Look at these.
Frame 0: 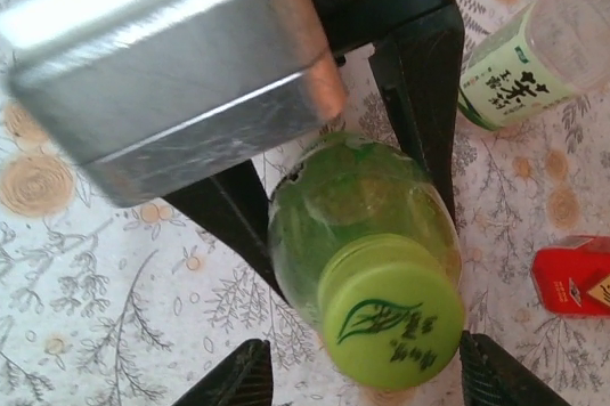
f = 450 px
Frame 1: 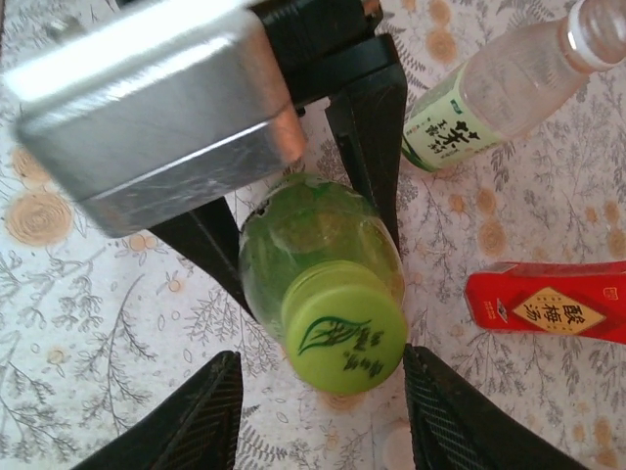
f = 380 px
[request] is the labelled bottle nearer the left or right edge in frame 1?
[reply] right
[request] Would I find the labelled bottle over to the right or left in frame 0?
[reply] right
